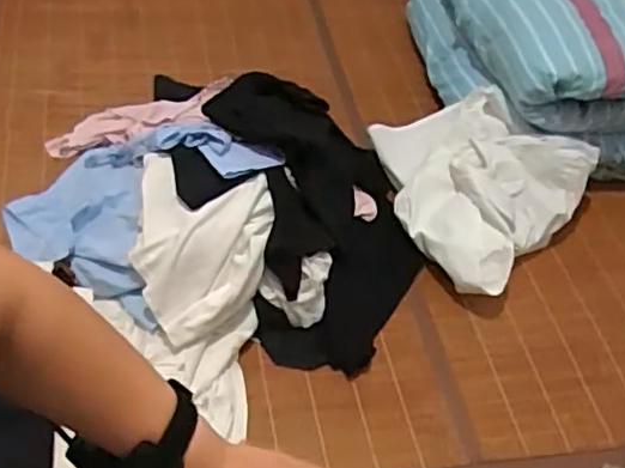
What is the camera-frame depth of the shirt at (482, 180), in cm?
119.7
